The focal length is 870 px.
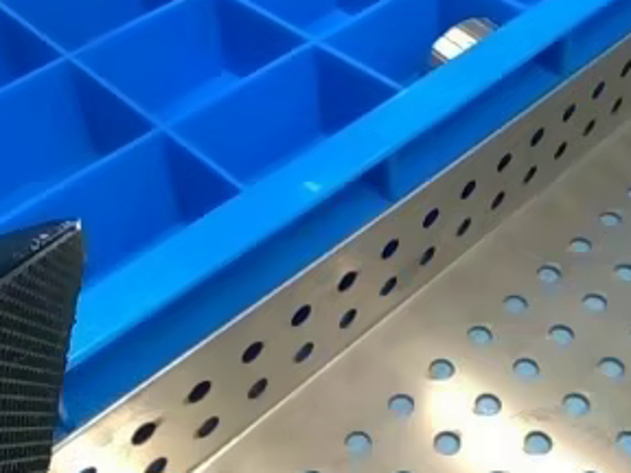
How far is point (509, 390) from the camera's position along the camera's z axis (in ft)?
0.745

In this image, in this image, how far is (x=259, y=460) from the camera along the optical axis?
0.217m

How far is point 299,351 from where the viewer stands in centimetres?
22.1

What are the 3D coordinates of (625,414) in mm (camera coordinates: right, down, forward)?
(76, 43, 220)

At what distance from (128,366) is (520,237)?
0.424 feet

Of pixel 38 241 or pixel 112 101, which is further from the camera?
pixel 112 101

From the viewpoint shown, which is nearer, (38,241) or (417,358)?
(38,241)

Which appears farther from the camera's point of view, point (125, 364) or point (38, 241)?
point (125, 364)

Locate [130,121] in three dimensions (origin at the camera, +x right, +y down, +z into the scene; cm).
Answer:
(-5.6, -3.5, 25.8)

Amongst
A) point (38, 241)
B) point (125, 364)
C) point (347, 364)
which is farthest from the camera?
point (347, 364)

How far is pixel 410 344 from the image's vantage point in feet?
0.782

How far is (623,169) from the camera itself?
0.916 ft

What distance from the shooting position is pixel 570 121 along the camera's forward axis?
264 millimetres

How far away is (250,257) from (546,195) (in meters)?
0.117

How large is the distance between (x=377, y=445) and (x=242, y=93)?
11.1cm

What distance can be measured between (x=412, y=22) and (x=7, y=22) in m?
0.143

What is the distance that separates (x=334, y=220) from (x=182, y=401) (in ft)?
0.180

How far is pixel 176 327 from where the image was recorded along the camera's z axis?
0.191 metres

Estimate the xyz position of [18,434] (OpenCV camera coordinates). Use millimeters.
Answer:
(-28, 18, 82)

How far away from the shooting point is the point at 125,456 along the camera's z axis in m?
0.192

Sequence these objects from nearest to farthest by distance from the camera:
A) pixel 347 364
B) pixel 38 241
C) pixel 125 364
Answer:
pixel 38 241 < pixel 125 364 < pixel 347 364

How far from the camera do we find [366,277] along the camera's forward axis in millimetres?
224

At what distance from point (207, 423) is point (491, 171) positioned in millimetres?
104
